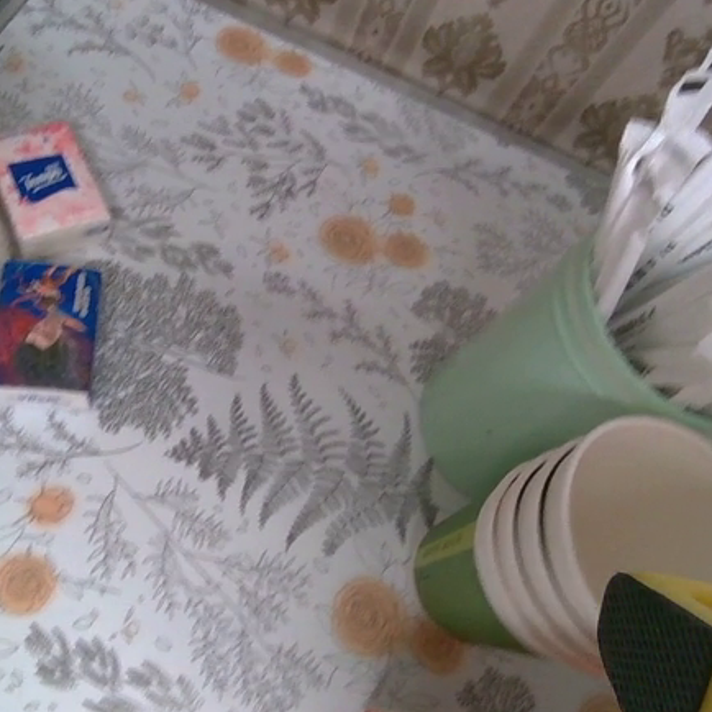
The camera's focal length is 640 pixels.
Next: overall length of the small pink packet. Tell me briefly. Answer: It comes to about 7.5 centimeters.
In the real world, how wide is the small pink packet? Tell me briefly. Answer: I'd say 5.2 centimeters.
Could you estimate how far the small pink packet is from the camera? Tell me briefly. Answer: About 36.7 centimeters from the camera.
